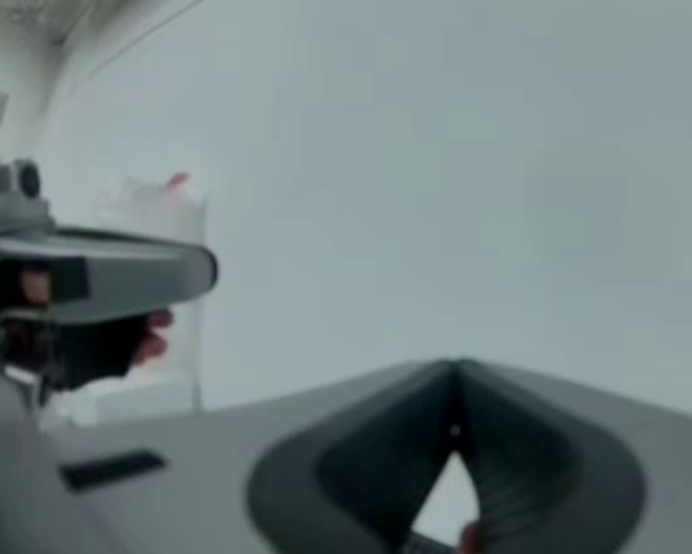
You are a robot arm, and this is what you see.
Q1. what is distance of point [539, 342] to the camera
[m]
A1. 0.472 m

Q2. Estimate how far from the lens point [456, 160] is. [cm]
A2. 54.1 cm

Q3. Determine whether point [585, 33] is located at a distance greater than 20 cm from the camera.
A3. yes

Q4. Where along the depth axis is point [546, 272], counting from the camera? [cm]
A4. 46.1 cm

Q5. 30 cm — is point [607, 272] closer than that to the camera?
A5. no

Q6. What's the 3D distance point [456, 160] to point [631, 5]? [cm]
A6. 48.2 cm

